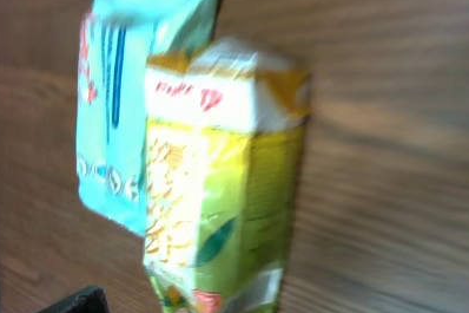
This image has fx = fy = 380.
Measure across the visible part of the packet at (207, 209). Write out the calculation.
Real size ~ 5.9 cm
Opposite edges: (149, 209), (293, 210)
Size in the image = sqrt((293 - 149)**2 + (210 - 209)**2) = 144 px
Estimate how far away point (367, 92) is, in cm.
14.7
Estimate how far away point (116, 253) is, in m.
0.250
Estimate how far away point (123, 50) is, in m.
0.173
